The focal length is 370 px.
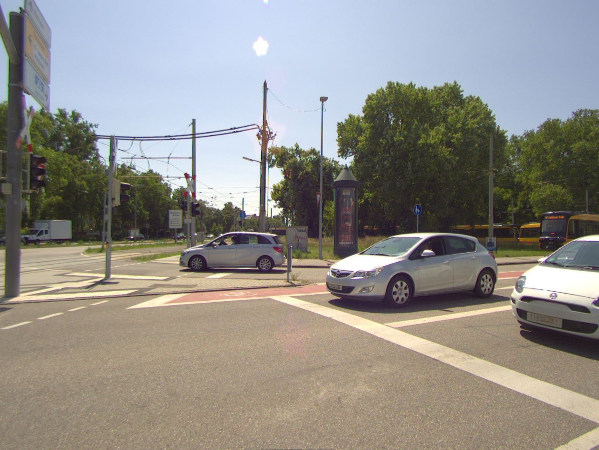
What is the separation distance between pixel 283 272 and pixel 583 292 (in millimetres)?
9640

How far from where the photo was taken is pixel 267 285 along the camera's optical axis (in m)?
10.3

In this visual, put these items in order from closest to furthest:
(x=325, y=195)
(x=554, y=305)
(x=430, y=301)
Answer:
(x=554, y=305) < (x=430, y=301) < (x=325, y=195)

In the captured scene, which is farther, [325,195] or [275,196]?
[275,196]

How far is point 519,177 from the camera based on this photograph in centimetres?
7533

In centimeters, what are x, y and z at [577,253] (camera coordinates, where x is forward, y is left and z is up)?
(683, -509, -50)

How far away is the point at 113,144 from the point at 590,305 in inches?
512

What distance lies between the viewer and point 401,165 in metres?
37.9

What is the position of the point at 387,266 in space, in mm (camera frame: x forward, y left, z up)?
(7270, -1728, -777)

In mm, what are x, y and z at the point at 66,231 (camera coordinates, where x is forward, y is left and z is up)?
(54271, 34625, -926)

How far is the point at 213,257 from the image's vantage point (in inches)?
569

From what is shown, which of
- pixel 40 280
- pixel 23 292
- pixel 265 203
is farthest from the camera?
pixel 265 203

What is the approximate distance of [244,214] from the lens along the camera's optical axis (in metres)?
33.5

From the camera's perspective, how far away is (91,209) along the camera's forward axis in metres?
73.1

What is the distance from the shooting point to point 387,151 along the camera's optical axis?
38701 mm

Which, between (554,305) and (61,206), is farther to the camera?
(61,206)

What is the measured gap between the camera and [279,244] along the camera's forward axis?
14.6 meters

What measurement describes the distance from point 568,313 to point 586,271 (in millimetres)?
811

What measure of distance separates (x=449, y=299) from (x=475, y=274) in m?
1.06

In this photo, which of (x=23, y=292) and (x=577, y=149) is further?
(x=577, y=149)

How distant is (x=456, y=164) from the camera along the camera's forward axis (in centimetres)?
3889

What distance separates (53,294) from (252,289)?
14.9 ft

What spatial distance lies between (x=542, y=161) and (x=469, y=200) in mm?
31666
